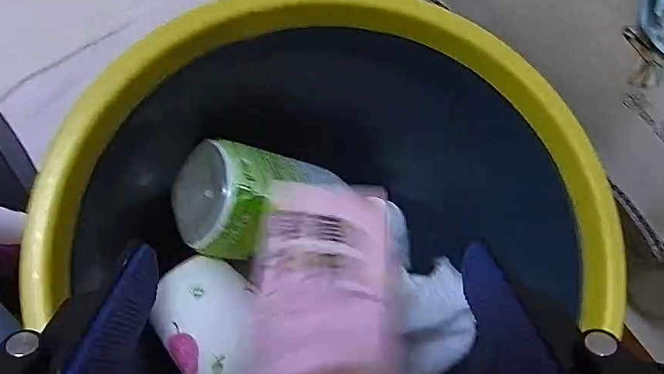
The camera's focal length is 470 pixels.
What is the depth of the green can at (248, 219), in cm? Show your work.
Actual size ≈ 5.1 cm
Edges: (236, 261), (268, 152)
Size in pixels = √((268 − 236)² + (261 − 152)²) = 114 px
Distance = focal length × actual size ÷ size in pixels = 470 × 5.1 ÷ 114 = 21.0 cm
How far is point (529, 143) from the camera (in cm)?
18.8
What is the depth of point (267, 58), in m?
0.186
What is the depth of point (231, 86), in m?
0.188
